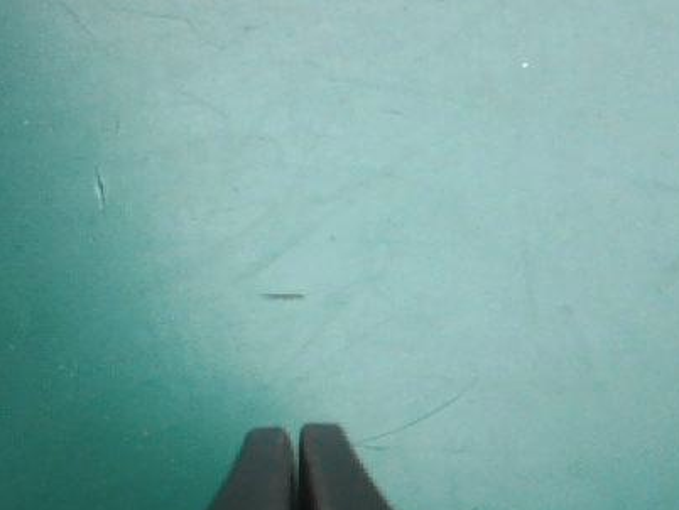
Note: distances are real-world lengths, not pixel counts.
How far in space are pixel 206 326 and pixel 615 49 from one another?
124 millimetres

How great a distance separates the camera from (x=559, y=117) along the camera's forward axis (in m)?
0.211

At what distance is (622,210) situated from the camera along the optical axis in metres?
0.210

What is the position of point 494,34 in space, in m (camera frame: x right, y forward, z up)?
(0.038, 0.212, 0.055)

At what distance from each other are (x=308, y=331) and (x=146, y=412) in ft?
0.133

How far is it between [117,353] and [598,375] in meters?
0.112

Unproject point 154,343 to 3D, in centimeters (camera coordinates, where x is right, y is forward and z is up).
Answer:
(-4.1, 18.4, -2.0)

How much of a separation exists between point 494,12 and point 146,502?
0.471 feet

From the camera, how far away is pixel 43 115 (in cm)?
18.9

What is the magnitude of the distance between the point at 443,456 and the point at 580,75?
3.95 inches

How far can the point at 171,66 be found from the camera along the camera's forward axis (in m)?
0.196

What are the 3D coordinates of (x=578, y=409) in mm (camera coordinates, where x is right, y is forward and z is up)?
(55, 199, -36)

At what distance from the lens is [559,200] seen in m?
0.207

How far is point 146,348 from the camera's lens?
0.184 m

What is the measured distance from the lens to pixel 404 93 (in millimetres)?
205

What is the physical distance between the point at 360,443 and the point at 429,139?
2.93 inches

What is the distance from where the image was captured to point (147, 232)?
0.189 m

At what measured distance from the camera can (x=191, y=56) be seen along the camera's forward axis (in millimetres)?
198
